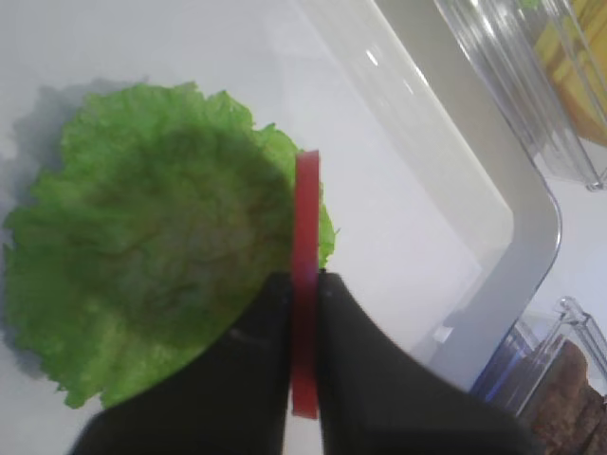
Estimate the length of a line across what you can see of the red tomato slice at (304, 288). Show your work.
Real size ≈ 6.6 cm
Edges: (304, 417), (305, 152)
Size in the image = sqrt((305 - 304)^2 + (417 - 152)^2) = 265 px
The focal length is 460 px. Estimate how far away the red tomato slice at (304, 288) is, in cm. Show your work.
Distance from the camera = focal length * real size / size in the image = 460 * 6.6 / 265 = 11.5 cm
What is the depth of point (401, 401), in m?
0.06
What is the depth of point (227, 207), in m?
0.17
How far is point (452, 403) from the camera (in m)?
0.06
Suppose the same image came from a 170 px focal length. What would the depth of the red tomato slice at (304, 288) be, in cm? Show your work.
Distance from the camera = focal length * real size / size in the image = 170 * 6.6 / 265 = 4.2 cm
